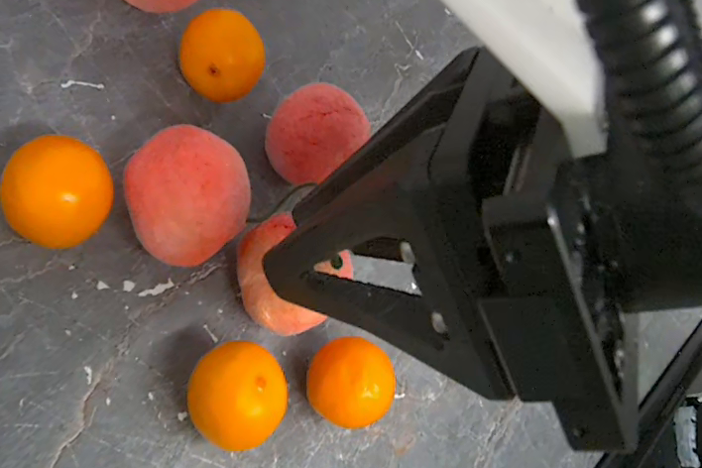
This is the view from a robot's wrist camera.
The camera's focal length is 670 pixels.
Input: Is the peach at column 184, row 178 closer to the image's right edge than to its left edge?
Output: no
Input: After mirroring the image top-to-bottom, is the peach on the left or right side?
Output: left
